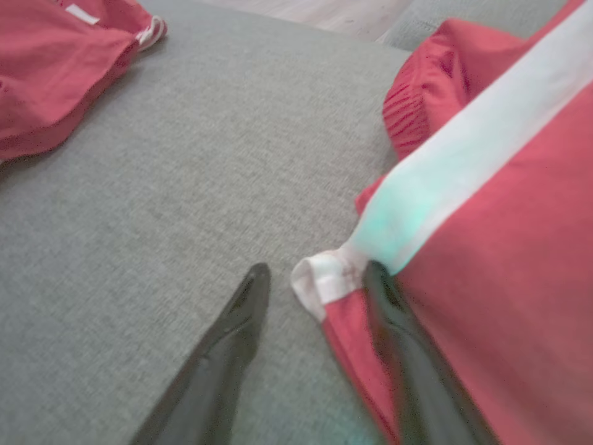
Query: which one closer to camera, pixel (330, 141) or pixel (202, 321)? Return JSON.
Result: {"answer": "pixel (202, 321)"}
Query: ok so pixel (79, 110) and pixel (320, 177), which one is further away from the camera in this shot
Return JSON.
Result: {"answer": "pixel (79, 110)"}
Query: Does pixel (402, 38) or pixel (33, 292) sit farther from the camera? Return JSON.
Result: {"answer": "pixel (402, 38)"}
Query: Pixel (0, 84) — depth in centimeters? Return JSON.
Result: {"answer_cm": 13.4}
